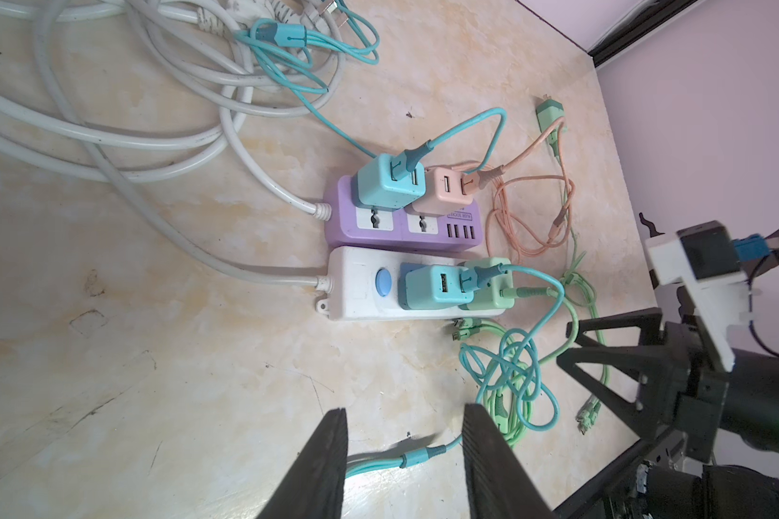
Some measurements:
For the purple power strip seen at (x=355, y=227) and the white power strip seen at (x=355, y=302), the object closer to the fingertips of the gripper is the white power strip.
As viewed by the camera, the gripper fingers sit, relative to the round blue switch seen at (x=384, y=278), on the right.
